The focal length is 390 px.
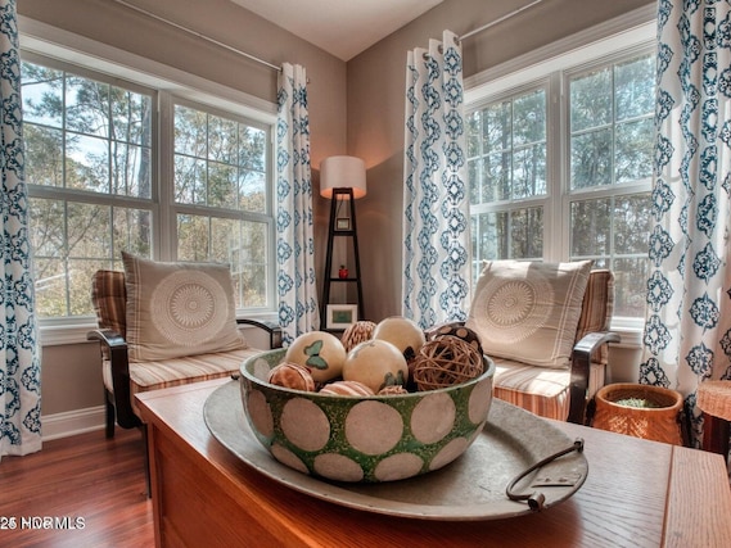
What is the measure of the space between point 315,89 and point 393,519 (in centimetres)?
343

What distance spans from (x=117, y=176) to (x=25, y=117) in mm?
486

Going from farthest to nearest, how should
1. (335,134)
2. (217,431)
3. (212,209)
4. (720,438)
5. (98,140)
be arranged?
1. (335,134)
2. (212,209)
3. (98,140)
4. (720,438)
5. (217,431)

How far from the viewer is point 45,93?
2.24 meters

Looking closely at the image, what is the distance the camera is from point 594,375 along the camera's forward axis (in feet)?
5.61

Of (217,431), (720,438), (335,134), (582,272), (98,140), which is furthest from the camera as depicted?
(335,134)

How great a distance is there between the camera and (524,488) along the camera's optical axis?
43cm

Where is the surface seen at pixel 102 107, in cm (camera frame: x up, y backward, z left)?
(100, -243, 157)

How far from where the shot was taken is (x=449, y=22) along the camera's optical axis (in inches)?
106

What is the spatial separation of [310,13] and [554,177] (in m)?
2.07

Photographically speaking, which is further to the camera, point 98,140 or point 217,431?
point 98,140

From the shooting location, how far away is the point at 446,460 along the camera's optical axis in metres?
0.46

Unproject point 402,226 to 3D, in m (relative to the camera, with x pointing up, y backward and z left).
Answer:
(0.36, -2.95, -0.29)

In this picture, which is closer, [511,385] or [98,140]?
[511,385]

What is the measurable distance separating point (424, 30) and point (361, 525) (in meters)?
3.21

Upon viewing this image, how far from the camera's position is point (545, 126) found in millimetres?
2366

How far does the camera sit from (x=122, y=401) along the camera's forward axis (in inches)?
65.1

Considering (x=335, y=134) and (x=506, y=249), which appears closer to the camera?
(x=506, y=249)

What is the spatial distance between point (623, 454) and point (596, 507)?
18 centimetres

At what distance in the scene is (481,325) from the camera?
203cm

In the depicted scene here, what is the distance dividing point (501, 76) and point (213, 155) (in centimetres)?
202

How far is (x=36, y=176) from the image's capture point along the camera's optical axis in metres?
2.22

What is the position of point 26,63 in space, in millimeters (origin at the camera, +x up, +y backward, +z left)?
(1132, -2186, 1816)
